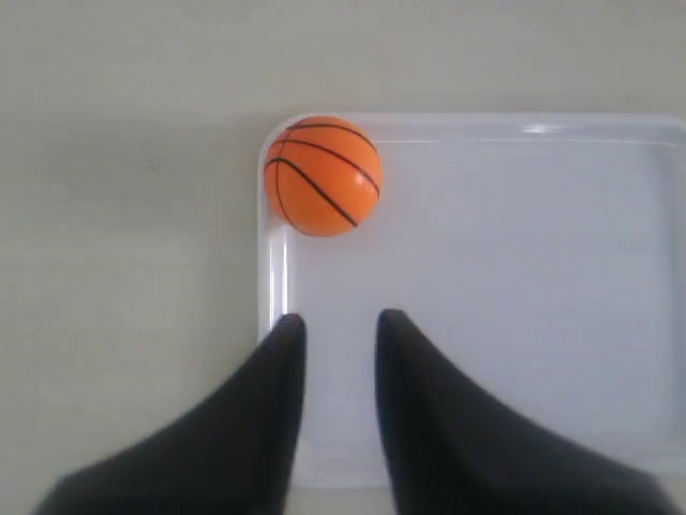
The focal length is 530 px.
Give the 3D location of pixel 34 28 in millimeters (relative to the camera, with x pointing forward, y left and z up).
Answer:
(299, 172, 115)

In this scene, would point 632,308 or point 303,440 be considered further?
point 632,308

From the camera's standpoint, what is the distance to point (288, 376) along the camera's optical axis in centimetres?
8.7

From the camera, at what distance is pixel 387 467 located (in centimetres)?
9.3

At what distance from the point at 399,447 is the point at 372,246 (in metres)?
0.219

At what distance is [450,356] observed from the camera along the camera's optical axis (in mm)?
293

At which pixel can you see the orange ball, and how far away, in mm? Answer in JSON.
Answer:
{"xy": [323, 176], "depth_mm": 240}

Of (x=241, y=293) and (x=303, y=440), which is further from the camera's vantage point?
(x=241, y=293)

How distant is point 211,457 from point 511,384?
264 millimetres

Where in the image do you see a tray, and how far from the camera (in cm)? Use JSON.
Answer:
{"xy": [536, 268], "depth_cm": 30.2}

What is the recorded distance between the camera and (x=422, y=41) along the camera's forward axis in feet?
1.031

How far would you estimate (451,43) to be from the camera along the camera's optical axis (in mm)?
315

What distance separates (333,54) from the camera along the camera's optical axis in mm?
310

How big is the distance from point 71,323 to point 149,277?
0.151ft

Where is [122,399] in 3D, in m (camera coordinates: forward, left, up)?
(0.280, 0.115, -0.087)

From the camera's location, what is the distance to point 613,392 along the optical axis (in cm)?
29.8

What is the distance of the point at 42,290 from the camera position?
283mm

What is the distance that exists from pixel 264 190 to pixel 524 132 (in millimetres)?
155
